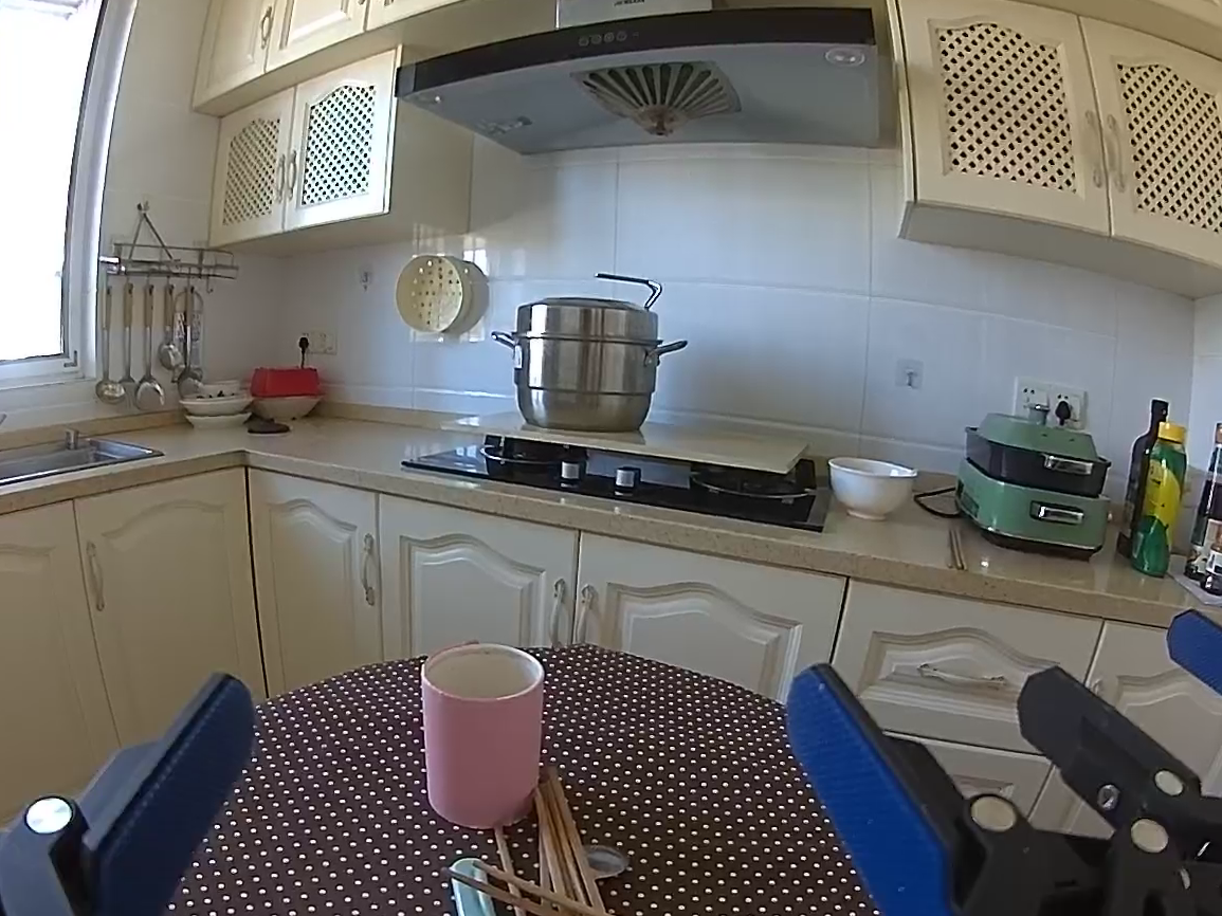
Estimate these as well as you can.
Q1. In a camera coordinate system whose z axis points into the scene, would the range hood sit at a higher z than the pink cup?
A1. Yes.

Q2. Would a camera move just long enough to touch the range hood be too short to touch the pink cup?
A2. No.

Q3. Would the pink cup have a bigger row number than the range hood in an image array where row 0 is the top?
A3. Yes.

